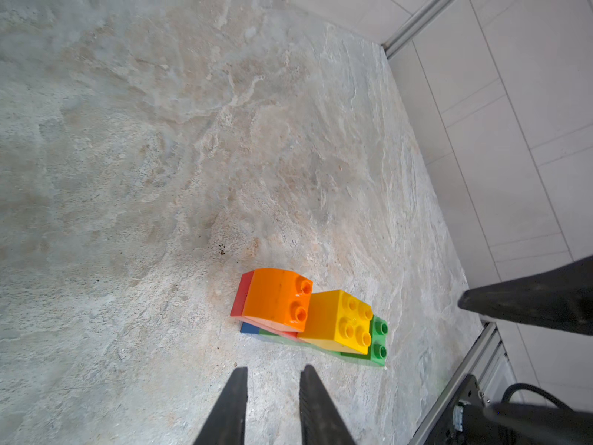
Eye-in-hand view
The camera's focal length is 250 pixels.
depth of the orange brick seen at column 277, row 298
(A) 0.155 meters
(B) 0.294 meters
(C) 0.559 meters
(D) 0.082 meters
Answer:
A
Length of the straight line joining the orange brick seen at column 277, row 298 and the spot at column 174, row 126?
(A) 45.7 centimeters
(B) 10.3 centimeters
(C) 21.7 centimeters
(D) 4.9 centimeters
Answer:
C
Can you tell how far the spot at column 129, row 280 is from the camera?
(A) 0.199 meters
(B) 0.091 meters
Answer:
A
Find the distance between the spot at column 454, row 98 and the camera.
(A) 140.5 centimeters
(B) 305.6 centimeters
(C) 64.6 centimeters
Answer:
C
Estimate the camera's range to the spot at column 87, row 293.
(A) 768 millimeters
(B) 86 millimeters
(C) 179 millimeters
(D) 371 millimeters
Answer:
C
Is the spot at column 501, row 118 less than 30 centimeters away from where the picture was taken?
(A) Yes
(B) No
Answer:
B
